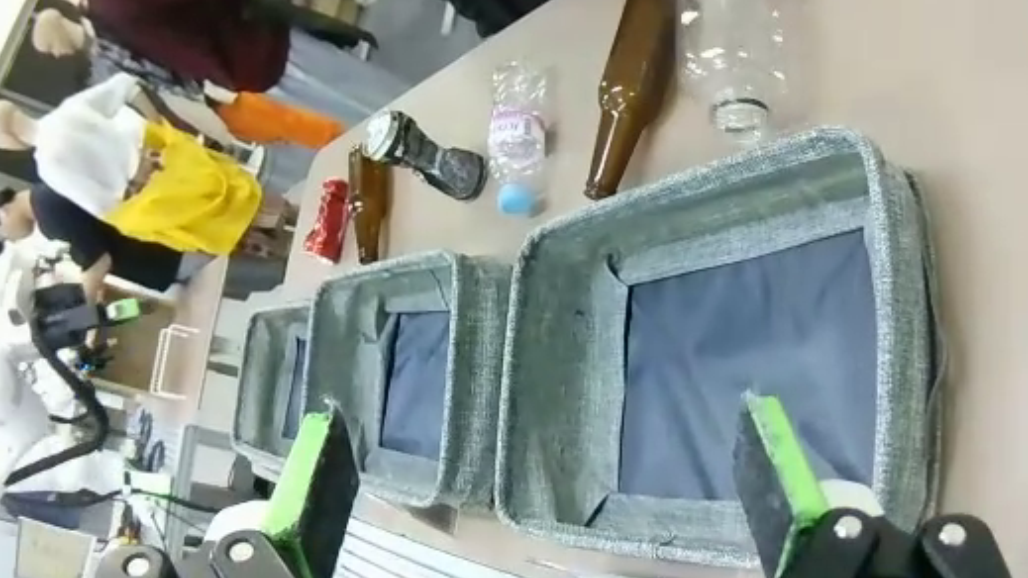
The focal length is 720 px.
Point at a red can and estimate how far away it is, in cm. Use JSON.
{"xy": [327, 238], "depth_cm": 106.6}
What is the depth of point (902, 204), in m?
0.327
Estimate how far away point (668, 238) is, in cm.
51.4
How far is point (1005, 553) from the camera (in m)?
0.278
